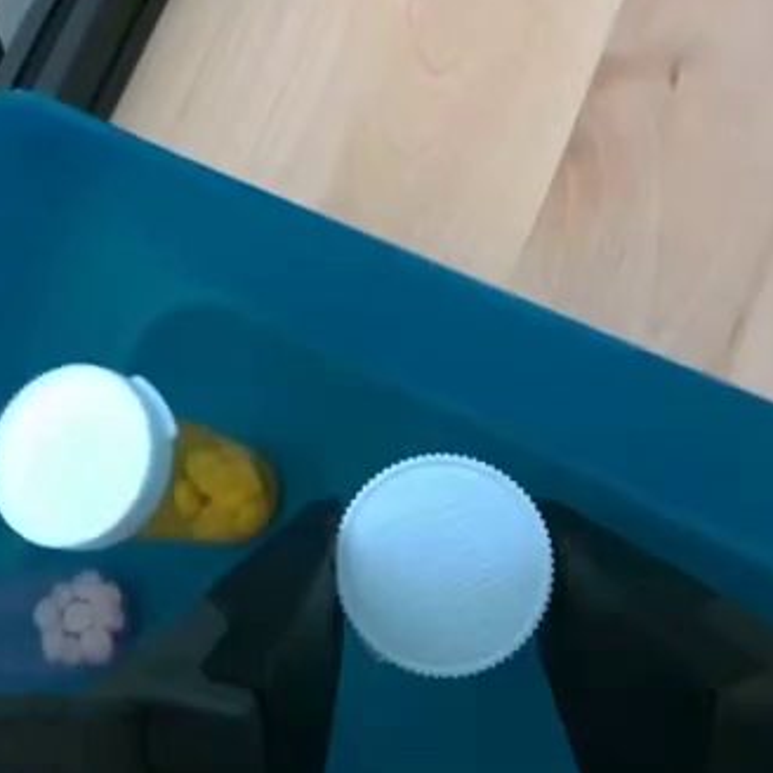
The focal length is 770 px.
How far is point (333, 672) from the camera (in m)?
0.093
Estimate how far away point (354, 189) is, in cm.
17.4
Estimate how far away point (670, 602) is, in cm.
7.3
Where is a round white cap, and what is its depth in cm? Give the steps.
Pixel: (439, 564)
Edge pixels: (444, 453), (444, 677)
Apparent size = 677 - 453 = 224 px
True size ~ 2.7 cm
Depth = focal length * true size / apparent size = 770 * 2.7 / 224 = 9.3 cm
